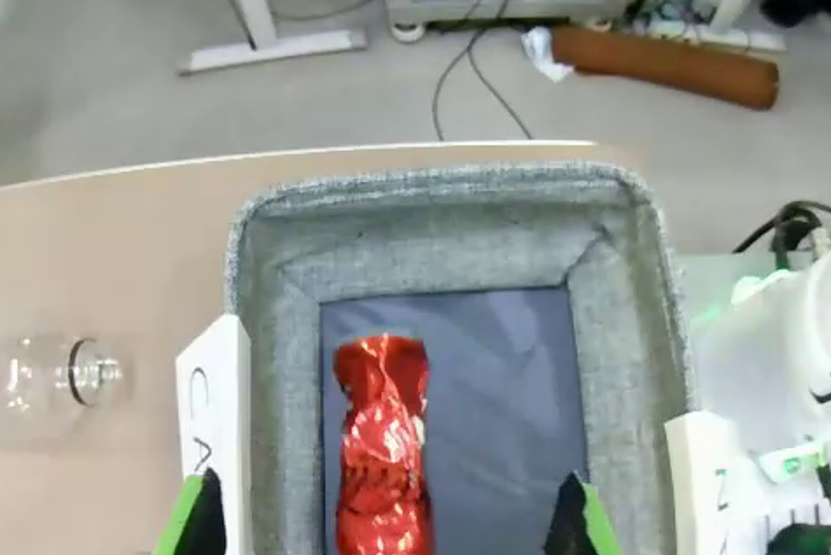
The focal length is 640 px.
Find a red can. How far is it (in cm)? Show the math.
Location: (384, 442)
Opposite edges: (341, 448), (423, 448)
Size in the image = 423 − 341 = 82 px
Physical size ≈ 4.3 cm
Distance from the camera = focal length × physical size ÷ size in the image = 640 × 4.3 ÷ 82 = 33.6 cm
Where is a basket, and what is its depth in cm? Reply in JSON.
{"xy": [443, 203], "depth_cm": 33.3}
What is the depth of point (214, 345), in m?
0.30
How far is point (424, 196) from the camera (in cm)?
31.8
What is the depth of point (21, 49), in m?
1.69
